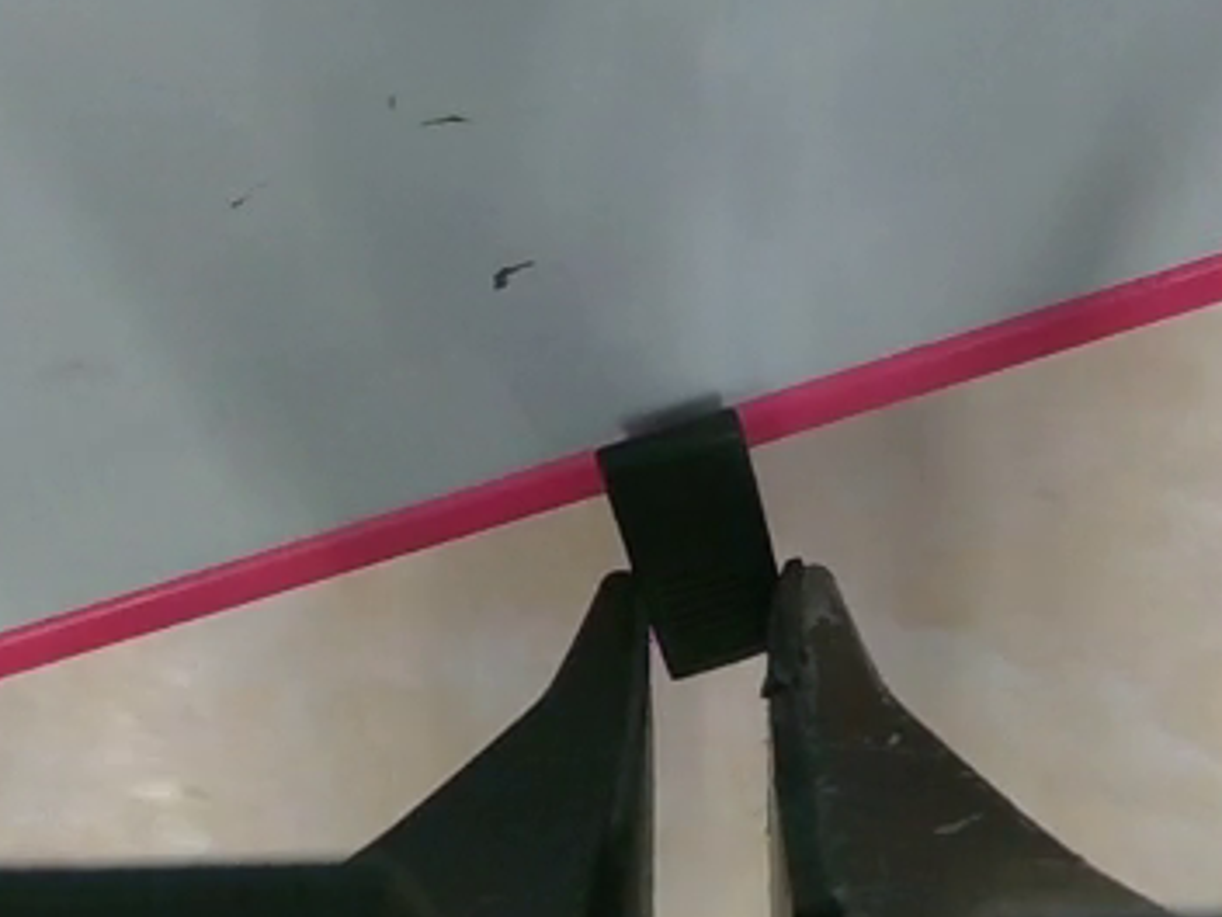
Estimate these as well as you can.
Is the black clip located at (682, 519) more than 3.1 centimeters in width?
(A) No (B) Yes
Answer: (A)
